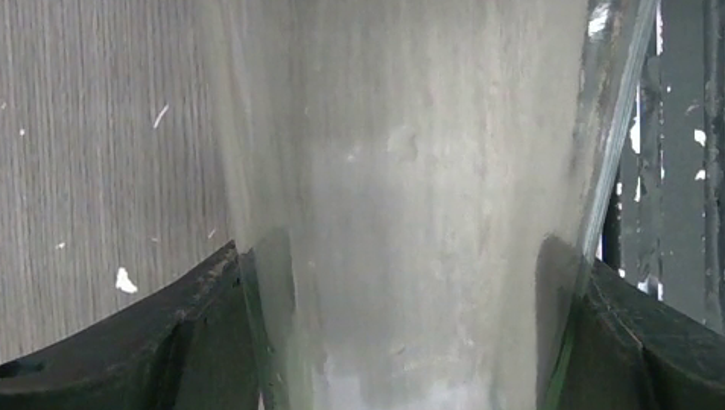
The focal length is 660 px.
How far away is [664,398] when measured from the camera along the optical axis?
0.209 feet

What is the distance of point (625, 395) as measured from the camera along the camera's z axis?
75 millimetres

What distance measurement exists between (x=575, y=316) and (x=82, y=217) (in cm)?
21.0

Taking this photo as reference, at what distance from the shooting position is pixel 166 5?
0.252m

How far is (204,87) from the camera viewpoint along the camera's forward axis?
255 mm

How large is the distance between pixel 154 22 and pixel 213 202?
2.85 inches

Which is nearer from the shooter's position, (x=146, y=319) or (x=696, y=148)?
(x=146, y=319)

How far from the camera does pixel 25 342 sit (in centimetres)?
26.1

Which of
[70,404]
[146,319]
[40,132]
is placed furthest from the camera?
[40,132]

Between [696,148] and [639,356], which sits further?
[696,148]

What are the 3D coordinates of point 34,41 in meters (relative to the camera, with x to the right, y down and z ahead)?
(-0.122, -0.061, 0.251)

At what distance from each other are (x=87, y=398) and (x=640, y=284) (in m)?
0.253

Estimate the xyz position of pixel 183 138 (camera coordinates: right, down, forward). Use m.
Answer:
(-0.068, -0.026, 0.257)

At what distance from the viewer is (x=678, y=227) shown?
268mm

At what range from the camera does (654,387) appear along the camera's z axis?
0.068 metres

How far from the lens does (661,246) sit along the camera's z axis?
0.269 metres

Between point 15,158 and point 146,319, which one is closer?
point 146,319

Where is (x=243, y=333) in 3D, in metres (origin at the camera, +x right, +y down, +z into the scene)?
(-0.019, 0.021, 0.113)

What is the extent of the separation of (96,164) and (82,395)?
21.2cm

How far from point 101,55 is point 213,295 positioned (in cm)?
18.1

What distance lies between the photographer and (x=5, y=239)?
0.257 metres

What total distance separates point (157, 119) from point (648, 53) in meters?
0.199

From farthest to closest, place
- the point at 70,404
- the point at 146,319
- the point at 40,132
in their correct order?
the point at 40,132
the point at 146,319
the point at 70,404
